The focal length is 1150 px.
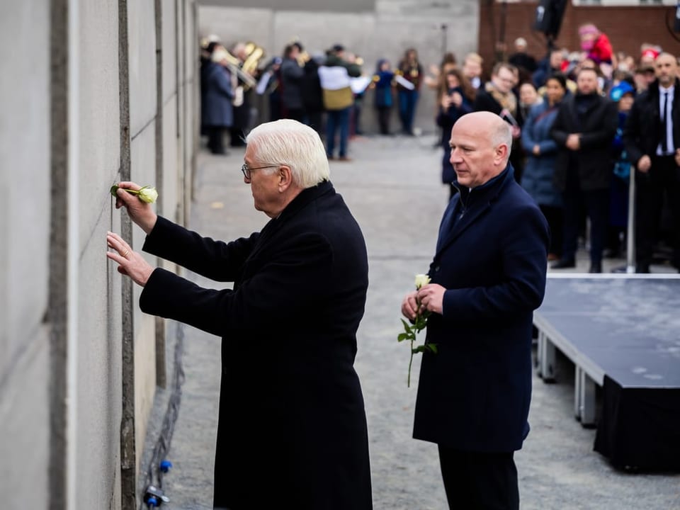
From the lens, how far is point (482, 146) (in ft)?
14.1

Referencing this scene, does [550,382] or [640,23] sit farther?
[640,23]

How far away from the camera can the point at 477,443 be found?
426 cm

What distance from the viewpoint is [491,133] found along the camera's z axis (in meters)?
4.29

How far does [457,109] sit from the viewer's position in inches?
495

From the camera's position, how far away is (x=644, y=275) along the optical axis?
29.7 feet

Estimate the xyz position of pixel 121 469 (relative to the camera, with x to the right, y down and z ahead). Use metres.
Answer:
(-0.84, 0.82, 4.43)

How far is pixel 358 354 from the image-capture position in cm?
833

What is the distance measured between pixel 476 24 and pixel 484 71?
4.79ft

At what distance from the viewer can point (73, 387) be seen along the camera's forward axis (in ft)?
7.23

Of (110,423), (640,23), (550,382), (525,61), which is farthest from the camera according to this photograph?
(640,23)

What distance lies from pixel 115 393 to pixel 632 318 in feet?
15.1

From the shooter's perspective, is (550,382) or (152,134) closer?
(152,134)

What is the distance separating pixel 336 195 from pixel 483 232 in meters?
0.91

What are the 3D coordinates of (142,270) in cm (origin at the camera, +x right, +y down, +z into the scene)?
(-58, 4, 340)

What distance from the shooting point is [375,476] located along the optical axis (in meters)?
6.03

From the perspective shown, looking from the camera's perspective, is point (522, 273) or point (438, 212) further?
point (438, 212)

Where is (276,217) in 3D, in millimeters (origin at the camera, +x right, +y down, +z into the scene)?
(-194, -114, 3521)

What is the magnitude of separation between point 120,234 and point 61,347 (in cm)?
233

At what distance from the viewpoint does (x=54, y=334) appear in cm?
208

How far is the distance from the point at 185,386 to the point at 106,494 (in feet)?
13.3

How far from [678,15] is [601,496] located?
7660 millimetres

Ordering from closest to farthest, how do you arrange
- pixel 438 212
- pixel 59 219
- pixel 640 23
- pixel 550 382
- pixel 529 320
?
pixel 59 219, pixel 529 320, pixel 550 382, pixel 438 212, pixel 640 23
